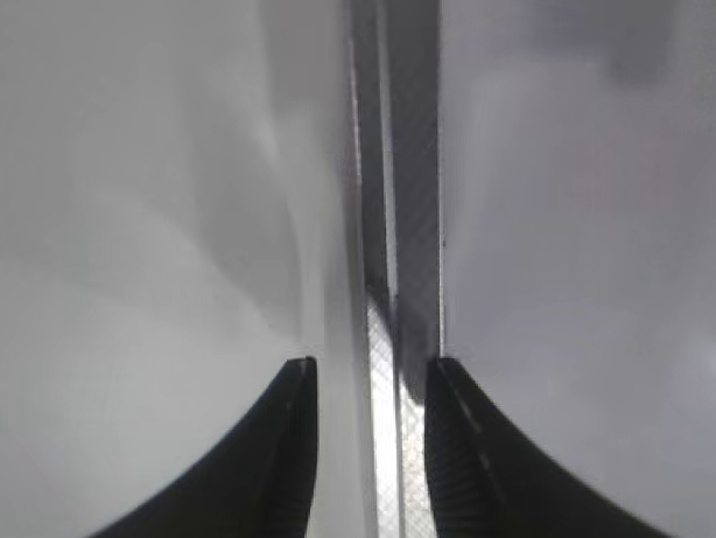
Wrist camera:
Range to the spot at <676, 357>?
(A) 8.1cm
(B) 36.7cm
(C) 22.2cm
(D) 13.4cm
(D) 13.4cm
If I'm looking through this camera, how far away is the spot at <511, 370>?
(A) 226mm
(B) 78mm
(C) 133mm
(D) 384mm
(C) 133mm
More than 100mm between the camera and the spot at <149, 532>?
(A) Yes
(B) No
(B) No
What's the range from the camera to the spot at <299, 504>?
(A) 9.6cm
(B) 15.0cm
(A) 9.6cm
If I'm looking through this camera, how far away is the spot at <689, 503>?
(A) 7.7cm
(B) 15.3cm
(B) 15.3cm
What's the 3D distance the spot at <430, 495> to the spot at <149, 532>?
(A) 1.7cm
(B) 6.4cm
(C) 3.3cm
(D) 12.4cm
(B) 6.4cm
